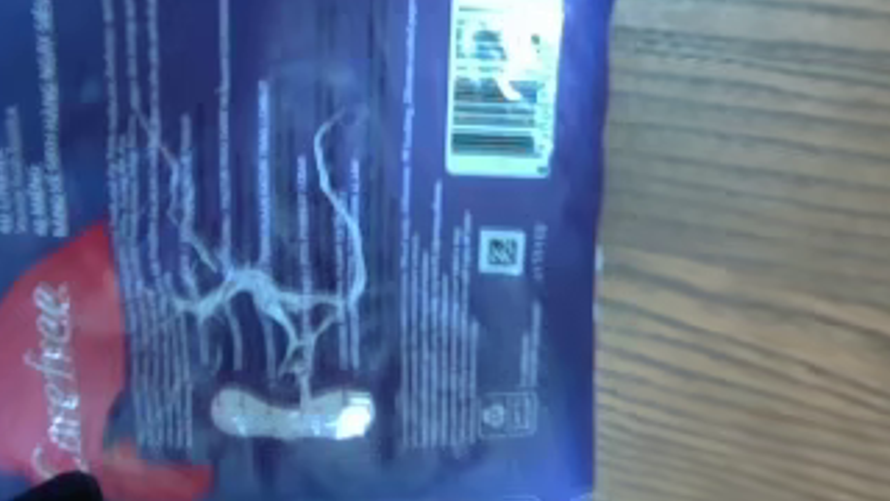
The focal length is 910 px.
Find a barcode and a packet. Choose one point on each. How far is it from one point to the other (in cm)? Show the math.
Barcode: at (507, 20), depth ~ 15.5 cm
Packet: at (260, 37), depth ~ 14.9 cm
Difference in the image plane ~ 4.1 cm
Depth difference = 15.5 - 14.9 = 0.6 cm
Distance = sqrt(difference in the image plane**2 + depth difference**2) = sqrt(4.1**2 + 0.6**2) = 4.1 cm
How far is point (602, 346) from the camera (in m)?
0.237
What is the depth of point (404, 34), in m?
0.152
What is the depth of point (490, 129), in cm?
15.9
